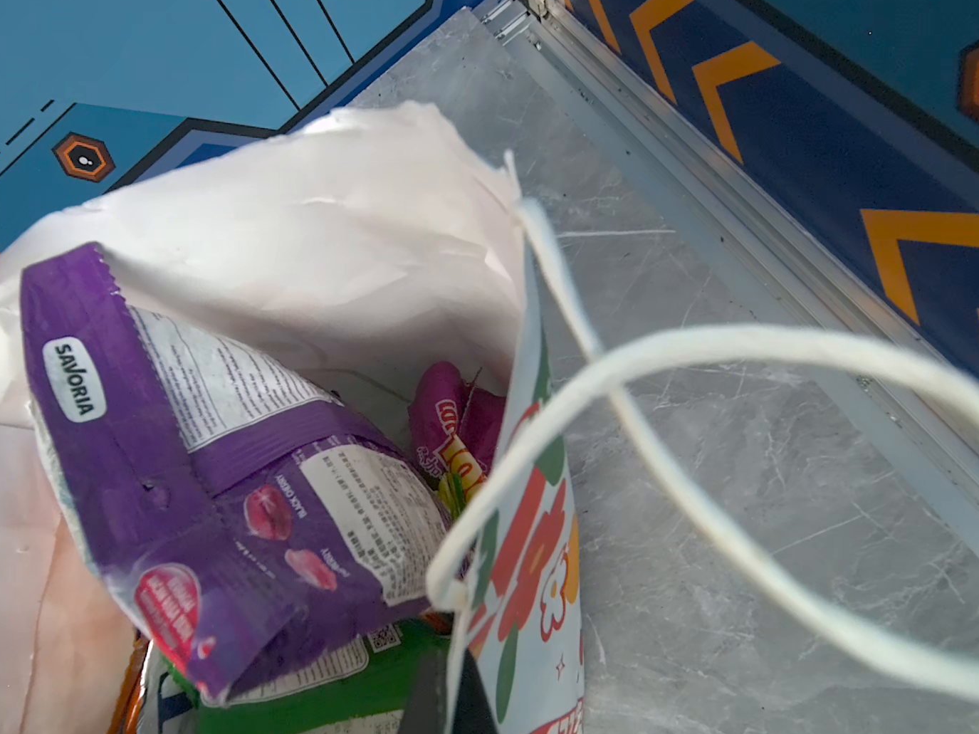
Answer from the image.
**Question:** So to get the large glossy purple packet located at (255, 522) to the green packet located at (355, 682), are we moving it closer to the camera or farther from the camera?
**Answer:** farther

**Question:** To bring the large glossy purple packet located at (255, 522) over to the green packet located at (355, 682), does the robot need to move it down or up in the image?
**Answer:** down

**Question:** answer left or right: which way must the large glossy purple packet located at (255, 522) move to be horizontally centred in the image?
**Answer:** right

